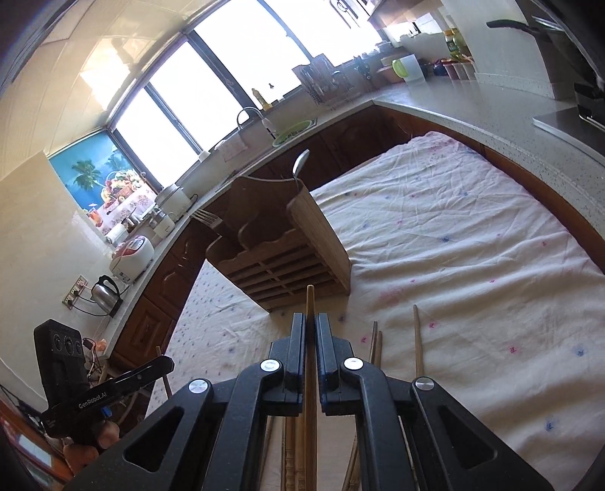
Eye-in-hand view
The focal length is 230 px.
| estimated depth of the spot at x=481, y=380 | 134 mm. |
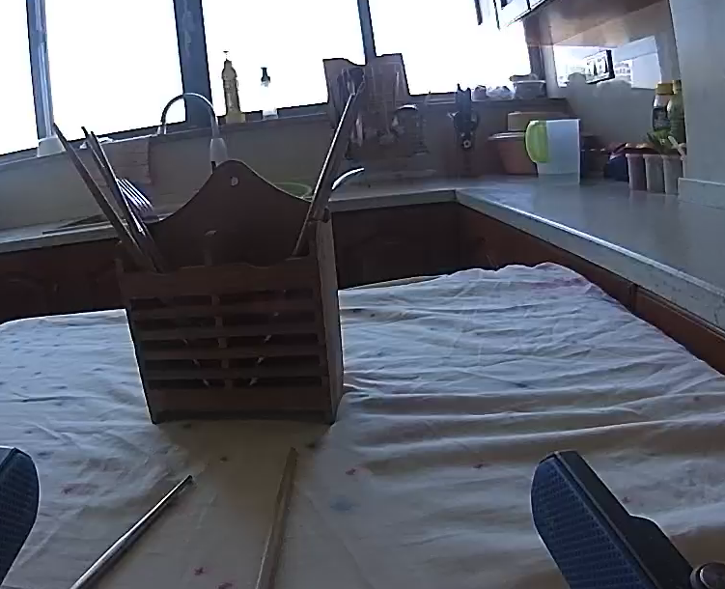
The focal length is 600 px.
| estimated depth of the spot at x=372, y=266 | 1530 mm. |
